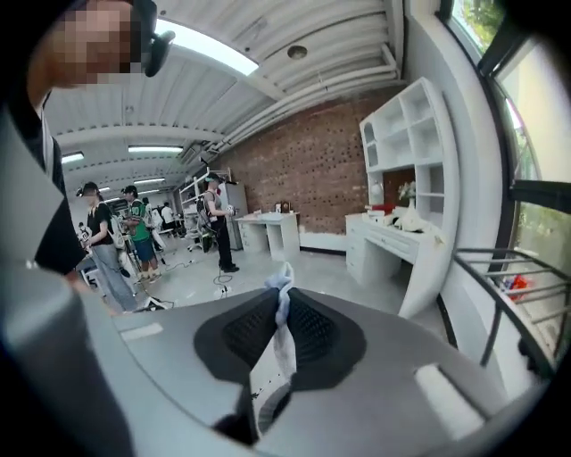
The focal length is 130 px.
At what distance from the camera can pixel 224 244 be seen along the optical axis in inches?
81.26

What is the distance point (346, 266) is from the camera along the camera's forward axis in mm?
1839

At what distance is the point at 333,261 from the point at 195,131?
403.2 centimetres

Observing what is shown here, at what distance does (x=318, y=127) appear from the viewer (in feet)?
6.46

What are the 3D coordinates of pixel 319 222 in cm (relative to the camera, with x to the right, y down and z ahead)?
(65.6, 0.5, 236.6)

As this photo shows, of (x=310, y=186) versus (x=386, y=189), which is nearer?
(x=386, y=189)

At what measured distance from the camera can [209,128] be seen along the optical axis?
265.5 cm

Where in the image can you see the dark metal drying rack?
[486,282]

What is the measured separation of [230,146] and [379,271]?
4.07 m

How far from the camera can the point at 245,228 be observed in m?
2.77

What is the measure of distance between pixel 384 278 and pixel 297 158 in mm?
2311

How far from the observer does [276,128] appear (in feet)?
7.99

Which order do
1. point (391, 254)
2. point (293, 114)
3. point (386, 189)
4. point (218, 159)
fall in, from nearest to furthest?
1. point (391, 254)
2. point (386, 189)
3. point (293, 114)
4. point (218, 159)

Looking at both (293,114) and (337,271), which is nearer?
(337,271)

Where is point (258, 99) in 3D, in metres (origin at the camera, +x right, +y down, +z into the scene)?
(-0.473, -2.342, 2.026)

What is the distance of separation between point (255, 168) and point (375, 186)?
2.50 metres

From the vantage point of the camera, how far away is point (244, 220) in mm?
2613

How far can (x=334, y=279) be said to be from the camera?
158.4 centimetres
